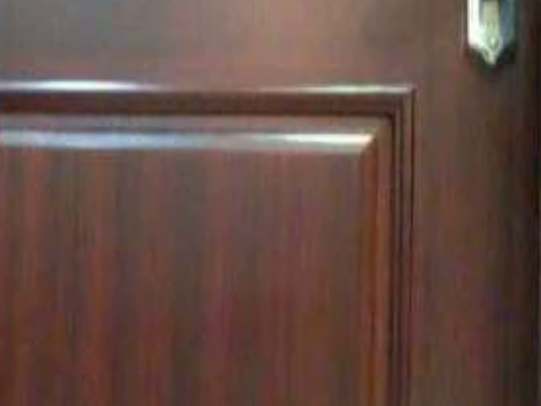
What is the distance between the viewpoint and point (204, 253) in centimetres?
59.3

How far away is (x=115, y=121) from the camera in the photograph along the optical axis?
0.597 meters

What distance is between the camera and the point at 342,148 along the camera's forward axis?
0.601m

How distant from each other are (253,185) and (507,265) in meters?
0.236

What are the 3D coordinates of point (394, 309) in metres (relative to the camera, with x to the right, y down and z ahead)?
(0.113, 0.073, 0.594)

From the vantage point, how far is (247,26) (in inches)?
23.82

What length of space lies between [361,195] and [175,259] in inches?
7.06

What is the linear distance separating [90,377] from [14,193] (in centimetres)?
15.3

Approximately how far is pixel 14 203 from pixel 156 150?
0.144 metres

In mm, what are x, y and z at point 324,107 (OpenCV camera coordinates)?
(50, -67, 603)

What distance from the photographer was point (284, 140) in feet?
1.970

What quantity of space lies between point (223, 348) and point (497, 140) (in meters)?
0.288

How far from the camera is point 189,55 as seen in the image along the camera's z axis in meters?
0.602

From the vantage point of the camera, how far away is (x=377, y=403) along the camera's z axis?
1.930 feet

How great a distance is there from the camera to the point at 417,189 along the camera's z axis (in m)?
0.600

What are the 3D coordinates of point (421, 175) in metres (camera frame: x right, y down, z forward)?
(0.138, -0.019, 0.601)

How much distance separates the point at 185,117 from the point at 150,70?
48 mm

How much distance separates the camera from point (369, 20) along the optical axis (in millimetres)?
608
